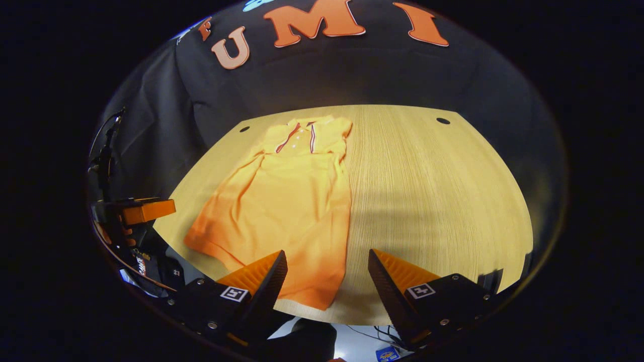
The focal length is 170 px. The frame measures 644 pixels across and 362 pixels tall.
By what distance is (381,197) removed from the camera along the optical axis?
0.249 m

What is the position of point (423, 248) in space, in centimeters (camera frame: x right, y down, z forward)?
(13.5, 9.6, 17.2)

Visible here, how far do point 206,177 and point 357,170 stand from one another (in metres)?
0.442

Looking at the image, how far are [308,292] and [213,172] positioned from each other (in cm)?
45.8

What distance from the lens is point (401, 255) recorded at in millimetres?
175

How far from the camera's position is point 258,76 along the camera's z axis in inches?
20.44

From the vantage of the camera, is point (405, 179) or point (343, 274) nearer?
point (343, 274)

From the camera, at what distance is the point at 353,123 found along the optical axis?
1.534 feet

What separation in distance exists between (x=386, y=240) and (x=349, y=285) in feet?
0.273

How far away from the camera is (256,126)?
2.044ft

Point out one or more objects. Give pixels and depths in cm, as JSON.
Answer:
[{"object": "whole shirt", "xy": [282, 201], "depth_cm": 27.2}, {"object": "tabletop", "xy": [427, 191], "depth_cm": 23.6}]

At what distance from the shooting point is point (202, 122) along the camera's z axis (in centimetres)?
71.7

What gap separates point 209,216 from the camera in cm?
26.8

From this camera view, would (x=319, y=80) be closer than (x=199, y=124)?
Yes

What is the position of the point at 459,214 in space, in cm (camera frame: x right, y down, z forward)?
(22.0, 5.2, 18.8)

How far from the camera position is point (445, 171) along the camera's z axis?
0.849 ft

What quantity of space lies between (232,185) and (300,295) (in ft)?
0.951

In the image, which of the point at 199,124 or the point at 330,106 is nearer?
the point at 330,106
